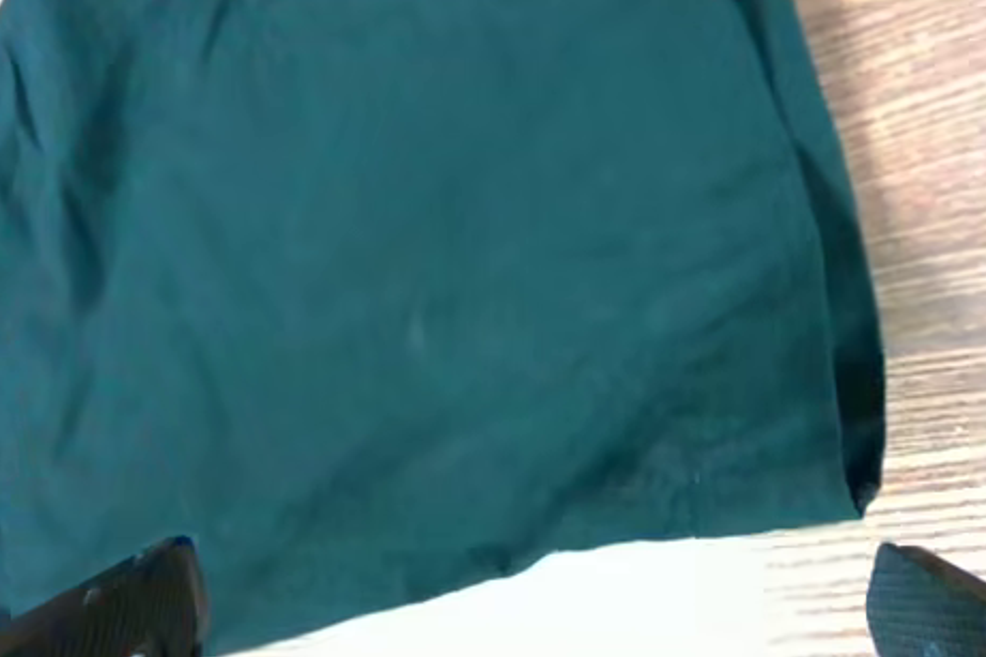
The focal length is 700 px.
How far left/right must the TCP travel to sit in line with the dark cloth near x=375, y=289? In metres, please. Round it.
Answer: 0.06 left
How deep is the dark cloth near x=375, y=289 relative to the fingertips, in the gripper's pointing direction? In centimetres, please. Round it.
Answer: 15
